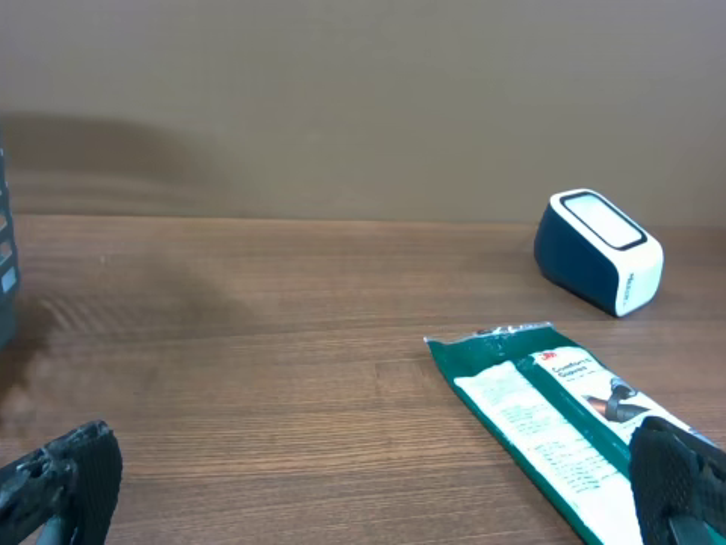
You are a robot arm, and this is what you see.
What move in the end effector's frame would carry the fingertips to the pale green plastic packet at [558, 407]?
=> right by 5.1 inches, down by 6.5 inches, forward by 7.8 inches
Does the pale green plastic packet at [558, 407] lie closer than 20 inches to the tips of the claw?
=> yes
